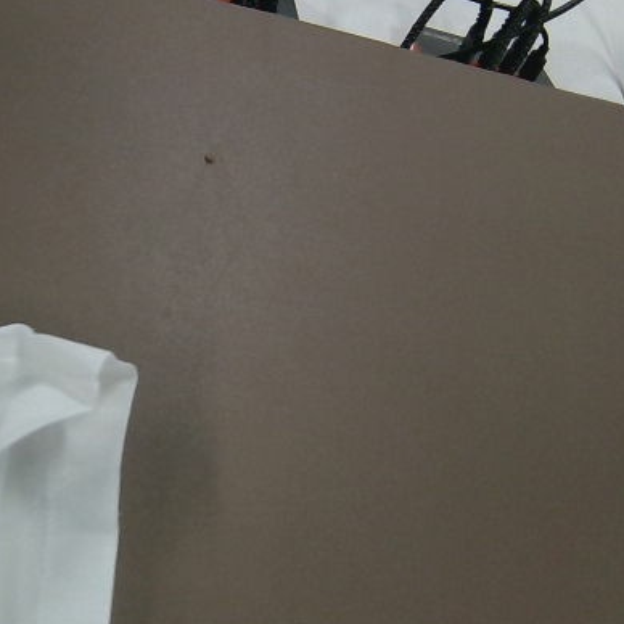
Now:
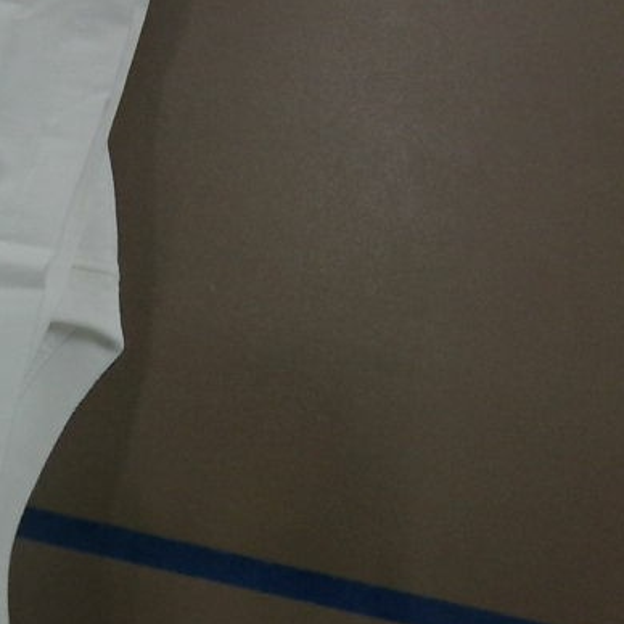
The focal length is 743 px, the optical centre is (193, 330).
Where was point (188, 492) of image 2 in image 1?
out of view
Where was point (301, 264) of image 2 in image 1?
out of view
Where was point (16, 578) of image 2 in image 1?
out of view
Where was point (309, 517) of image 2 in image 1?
out of view
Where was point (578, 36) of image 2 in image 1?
[547, 464]
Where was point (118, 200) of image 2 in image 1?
out of view
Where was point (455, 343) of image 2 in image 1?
out of view
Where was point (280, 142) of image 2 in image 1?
out of view
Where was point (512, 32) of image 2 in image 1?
[490, 473]
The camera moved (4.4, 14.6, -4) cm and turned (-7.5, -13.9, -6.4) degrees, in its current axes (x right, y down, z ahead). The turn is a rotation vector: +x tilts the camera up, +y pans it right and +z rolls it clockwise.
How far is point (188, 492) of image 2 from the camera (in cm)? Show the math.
Same point in image 1: out of view, so can't triangulate
Depth by eye ≈ 23.6 cm
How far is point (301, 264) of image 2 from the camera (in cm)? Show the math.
Same point in image 1: out of view, so can't triangulate
Depth by eye ≈ 25.5 cm
